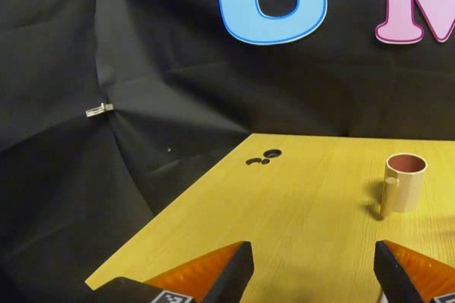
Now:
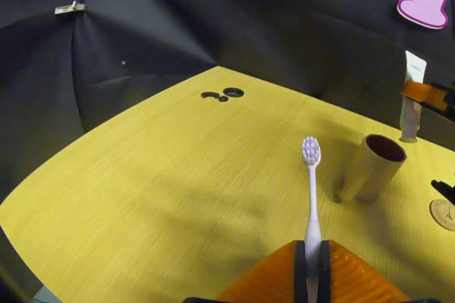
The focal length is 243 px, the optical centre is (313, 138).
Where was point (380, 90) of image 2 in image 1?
[396, 112]
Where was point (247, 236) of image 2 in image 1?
[309, 268]
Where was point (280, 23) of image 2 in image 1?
[288, 83]
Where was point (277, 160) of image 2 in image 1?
[324, 199]
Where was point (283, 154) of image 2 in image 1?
[326, 194]
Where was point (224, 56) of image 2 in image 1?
[255, 124]
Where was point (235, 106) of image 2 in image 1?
[277, 164]
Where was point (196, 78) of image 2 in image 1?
[237, 149]
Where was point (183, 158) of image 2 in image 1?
[246, 214]
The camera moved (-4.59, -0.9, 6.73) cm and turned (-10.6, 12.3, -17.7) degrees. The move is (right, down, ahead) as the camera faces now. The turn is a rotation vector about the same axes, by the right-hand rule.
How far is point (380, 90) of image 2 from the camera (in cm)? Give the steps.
In image 1: (396, 112)
Lens distortion: too large to triangulate
Estimated depth ≈ 59.1 cm
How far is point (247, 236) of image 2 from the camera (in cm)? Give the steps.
In image 1: (309, 268)
Lens distortion: too large to triangulate
Estimated depth ≈ 26.9 cm
